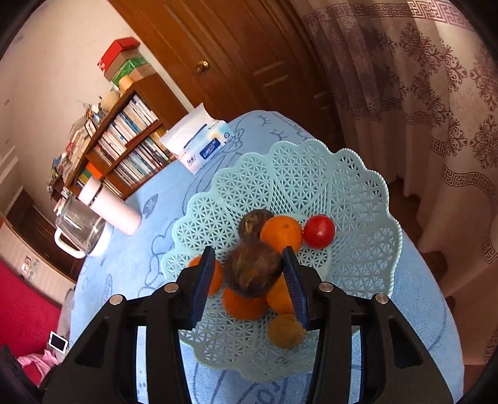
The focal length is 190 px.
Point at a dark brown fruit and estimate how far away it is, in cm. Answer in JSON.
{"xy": [251, 268], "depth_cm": 9.9}
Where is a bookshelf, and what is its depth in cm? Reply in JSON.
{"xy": [151, 89], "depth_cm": 80.1}
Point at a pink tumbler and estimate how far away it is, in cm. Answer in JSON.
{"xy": [97, 197], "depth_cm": 31.5}
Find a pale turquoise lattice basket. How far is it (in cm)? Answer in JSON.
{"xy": [301, 181], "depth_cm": 19.6}
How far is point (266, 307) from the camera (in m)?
0.141
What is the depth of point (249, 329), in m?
0.137
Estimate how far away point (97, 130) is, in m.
0.904
